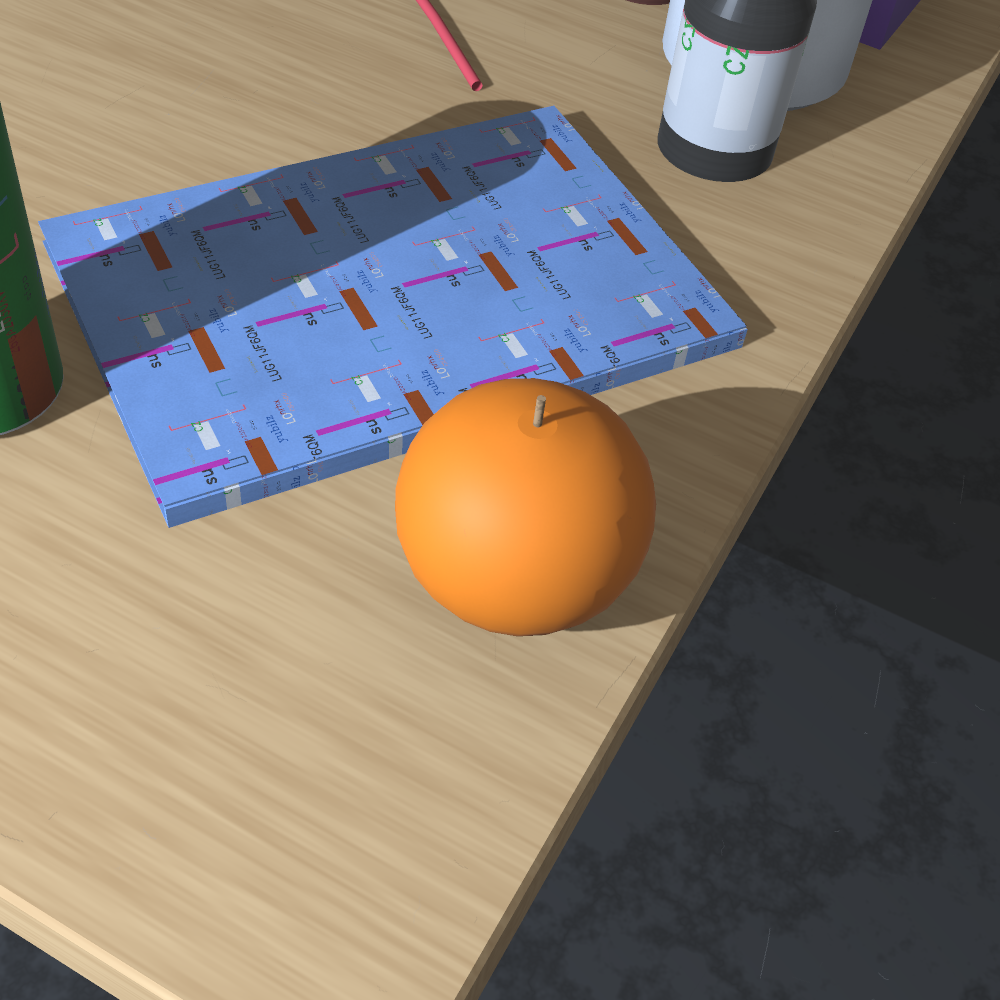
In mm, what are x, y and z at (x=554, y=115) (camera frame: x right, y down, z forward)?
(24, -166, 573)

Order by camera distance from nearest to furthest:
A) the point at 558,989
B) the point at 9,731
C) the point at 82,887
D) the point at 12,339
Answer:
the point at 82,887 < the point at 9,731 < the point at 12,339 < the point at 558,989

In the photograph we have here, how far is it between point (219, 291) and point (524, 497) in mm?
182

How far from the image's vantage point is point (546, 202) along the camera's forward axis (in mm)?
533

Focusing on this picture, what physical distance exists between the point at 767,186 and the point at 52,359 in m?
0.31

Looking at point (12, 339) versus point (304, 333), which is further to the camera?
point (304, 333)

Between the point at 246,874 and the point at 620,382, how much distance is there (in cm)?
22.2

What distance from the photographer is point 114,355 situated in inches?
18.02

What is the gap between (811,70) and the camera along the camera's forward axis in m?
0.59

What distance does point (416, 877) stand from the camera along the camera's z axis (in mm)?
356

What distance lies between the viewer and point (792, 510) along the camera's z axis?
1500 millimetres

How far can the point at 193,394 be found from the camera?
0.45 metres

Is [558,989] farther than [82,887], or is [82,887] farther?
[558,989]

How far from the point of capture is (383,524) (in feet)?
1.42

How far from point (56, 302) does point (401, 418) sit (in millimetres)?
142

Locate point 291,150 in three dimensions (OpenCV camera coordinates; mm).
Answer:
(-88, -147, 558)

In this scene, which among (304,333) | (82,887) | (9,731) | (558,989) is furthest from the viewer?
(558,989)

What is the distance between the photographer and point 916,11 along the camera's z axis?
2.221 feet

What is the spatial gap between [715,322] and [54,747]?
0.28m

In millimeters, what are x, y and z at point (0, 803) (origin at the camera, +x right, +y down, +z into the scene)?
(-136, 82, 359)

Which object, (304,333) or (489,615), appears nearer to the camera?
(489,615)

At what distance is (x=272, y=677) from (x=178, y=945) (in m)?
0.08

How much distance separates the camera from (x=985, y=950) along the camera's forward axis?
1182 mm
